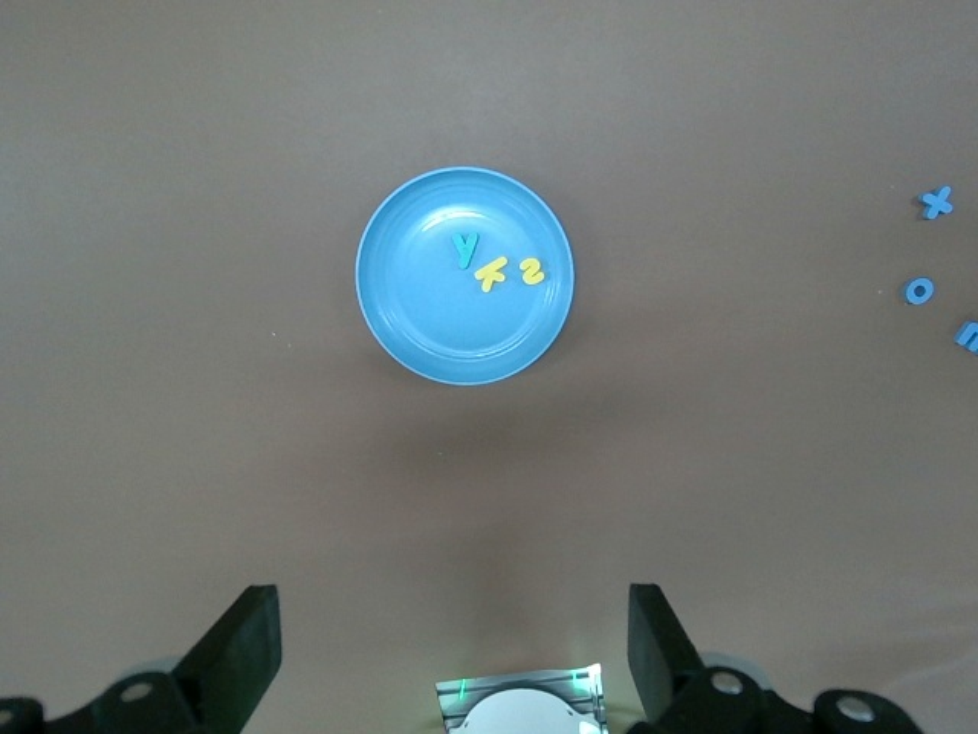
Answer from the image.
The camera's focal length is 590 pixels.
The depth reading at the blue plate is 21.5 in.
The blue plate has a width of 7.7 in.
